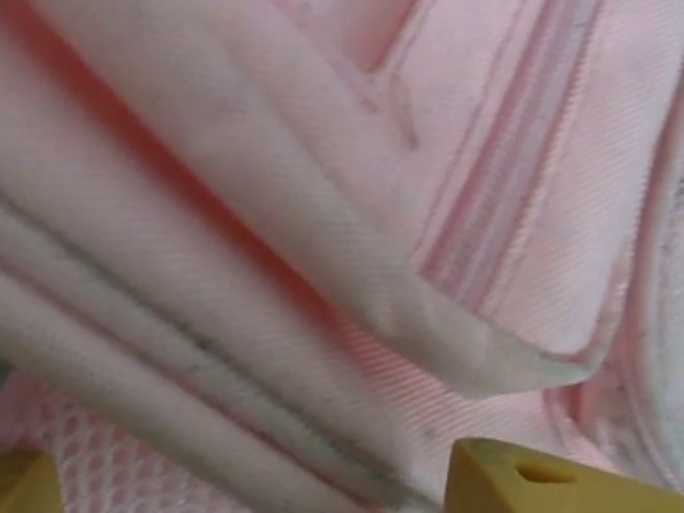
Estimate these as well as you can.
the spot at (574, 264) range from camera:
12.0cm.
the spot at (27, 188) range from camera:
6.6cm.
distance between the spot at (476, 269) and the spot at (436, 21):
3.6cm.
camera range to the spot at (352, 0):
9.9cm.
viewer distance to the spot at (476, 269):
11.0cm.
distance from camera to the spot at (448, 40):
10.8cm.
